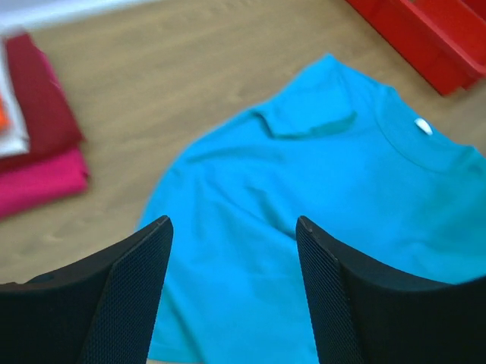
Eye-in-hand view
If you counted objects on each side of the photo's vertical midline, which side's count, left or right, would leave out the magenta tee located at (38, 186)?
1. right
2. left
1
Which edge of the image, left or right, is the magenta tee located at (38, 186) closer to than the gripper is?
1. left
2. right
1
